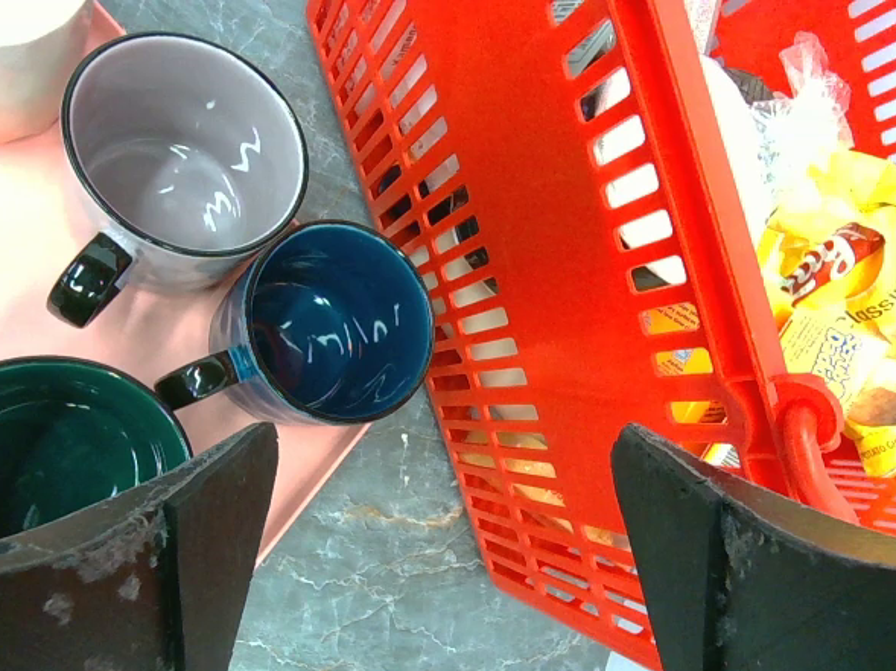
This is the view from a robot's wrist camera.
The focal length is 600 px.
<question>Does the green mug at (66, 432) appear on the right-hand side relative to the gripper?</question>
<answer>No.</answer>
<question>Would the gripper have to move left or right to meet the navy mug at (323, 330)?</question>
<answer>Left.</answer>
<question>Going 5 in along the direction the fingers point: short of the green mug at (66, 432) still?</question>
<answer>No.</answer>
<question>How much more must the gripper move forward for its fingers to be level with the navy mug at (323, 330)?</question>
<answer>5.7 in.</answer>
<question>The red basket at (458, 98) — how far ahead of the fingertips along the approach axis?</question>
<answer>6.8 in.</answer>
